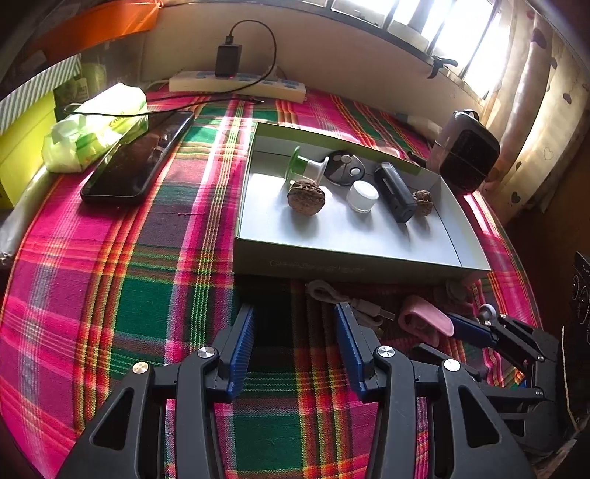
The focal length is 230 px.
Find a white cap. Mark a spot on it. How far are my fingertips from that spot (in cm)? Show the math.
Where the fingertips would meet: pixel (293, 309), depth ≈ 13.1 cm
White cap: pixel (362, 196), depth ≈ 19.0 cm
Forward = object depth − fingertip depth = 19.0 − 13.1 = 5.9 cm
Right of the fingertips ≈ 6.0 cm
Down from the fingertips ≈ -8.2 cm
Straight-line distance = √(forward² + right² + down²) = √(5.9² + 6.0² + (-8.2)²) = 11.7 cm
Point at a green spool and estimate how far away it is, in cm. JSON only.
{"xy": [301, 168], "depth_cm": 18.3}
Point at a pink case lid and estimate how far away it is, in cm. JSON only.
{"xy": [426, 321], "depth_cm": 13.5}
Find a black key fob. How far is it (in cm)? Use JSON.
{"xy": [345, 168], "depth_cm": 20.9}
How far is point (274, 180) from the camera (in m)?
0.20
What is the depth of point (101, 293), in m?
0.11
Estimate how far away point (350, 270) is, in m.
0.14
